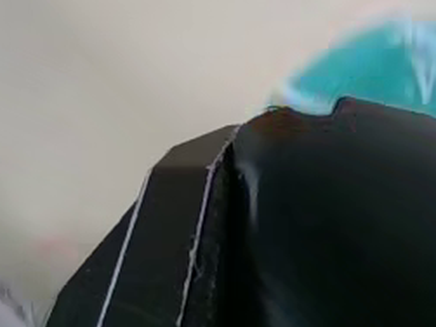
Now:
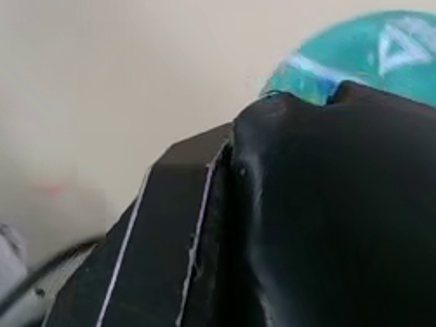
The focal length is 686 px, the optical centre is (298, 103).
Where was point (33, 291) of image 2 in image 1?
out of view
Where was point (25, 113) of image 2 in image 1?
[16, 171]
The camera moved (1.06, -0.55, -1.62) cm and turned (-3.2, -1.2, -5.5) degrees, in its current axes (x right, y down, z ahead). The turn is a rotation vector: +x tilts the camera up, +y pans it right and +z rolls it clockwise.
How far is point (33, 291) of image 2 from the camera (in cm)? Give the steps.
In image 1: out of view, so can't triangulate
Depth ≈ 31.5 cm
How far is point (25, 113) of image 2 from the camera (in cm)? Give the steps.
In image 1: (16, 171)
Lens distortion: small
With the camera's turn undone = (16, 171) rotated by (3.2, 1.2, 5.5) degrees = (30, 106)
Disparity in y = 106 - 113 = -7 px, too small to triangulate
Depth ≈ 50.5 cm
